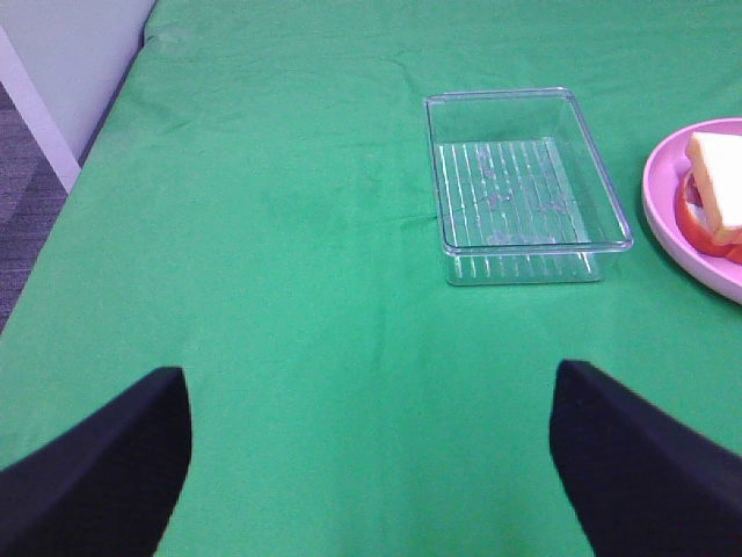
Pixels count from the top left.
### The sandwich at (718,197) — left of the gripper or not? (yes/no)
no

### Moving forward 10 centimeters along where it's aimed, does the hand stay short of the sandwich at (718,197)? (yes/no)
yes

